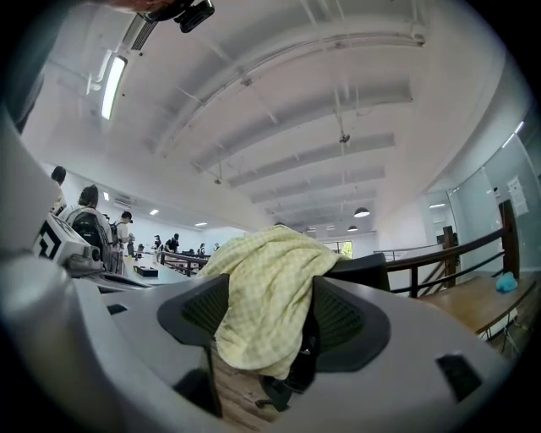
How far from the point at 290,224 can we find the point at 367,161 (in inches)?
190.98

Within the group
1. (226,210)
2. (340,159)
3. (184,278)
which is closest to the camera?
(184,278)

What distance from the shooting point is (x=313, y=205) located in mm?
5895

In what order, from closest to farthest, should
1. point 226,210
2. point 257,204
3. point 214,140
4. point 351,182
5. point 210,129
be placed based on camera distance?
point 210,129
point 214,140
point 351,182
point 226,210
point 257,204

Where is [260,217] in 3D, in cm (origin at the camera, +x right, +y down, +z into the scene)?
(-51.2, 18.0, 637.3)

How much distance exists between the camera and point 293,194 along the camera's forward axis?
16.798 ft

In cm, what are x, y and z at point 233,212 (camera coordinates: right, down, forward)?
(-153.1, -6.2, 512.6)

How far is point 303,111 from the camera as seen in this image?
2131mm

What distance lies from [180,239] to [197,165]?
12.134 ft

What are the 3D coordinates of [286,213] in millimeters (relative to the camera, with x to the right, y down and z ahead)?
(785, -34, 6556)

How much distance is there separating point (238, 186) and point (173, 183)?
236.9 cm

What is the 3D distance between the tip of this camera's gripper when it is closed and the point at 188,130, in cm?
345.4

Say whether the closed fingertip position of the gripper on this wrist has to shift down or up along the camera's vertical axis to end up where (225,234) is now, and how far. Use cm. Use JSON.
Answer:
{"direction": "down", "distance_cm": 94.2}

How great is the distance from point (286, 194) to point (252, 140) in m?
2.810

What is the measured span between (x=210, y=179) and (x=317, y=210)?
5.009 metres

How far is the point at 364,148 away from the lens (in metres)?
2.775

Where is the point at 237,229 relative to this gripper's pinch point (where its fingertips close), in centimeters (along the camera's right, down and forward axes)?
(-153.8, 67.0, 573.4)

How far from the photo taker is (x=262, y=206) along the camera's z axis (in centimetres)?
643.0

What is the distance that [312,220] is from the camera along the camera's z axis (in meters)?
6.841

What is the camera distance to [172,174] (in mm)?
3211

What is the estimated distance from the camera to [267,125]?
8.201 feet

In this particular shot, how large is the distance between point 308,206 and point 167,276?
573.4 cm

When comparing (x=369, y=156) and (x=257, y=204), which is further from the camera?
(x=257, y=204)

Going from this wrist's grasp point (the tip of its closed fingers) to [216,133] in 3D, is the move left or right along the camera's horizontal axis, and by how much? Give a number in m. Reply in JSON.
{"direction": "left", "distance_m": 1.274}

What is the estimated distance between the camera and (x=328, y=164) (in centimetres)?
367.8

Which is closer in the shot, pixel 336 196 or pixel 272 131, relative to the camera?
pixel 272 131
